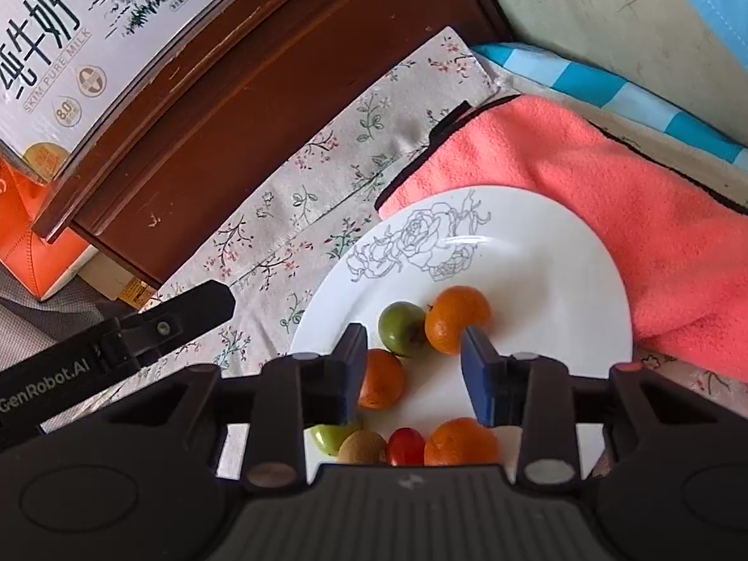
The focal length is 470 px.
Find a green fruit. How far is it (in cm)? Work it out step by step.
Pixel: (400, 325)
Opposite edges: (400, 301), (404, 356)
Apparent span = sqrt((404 - 400)**2 + (356 - 301)**2) = 55 px
Real span ~ 2.8 cm
Distance = focal length * real span / apparent span = 470 * 2.8 / 55 = 23.9 cm
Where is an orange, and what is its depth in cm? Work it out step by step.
Pixel: (460, 306)
Opposite edges: (429, 342), (480, 292)
Apparent span = sqrt((480 - 429)**2 + (342 - 292)**2) = 71 px
Real span ~ 3.4 cm
Distance = focal length * real span / apparent span = 470 * 3.4 / 71 = 22.5 cm
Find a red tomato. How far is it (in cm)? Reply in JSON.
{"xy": [403, 443], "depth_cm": 20.0}
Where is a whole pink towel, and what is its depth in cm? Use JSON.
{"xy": [724, 294], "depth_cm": 14.9}
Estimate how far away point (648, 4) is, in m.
0.221
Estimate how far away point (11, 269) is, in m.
0.453
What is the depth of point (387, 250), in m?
0.291
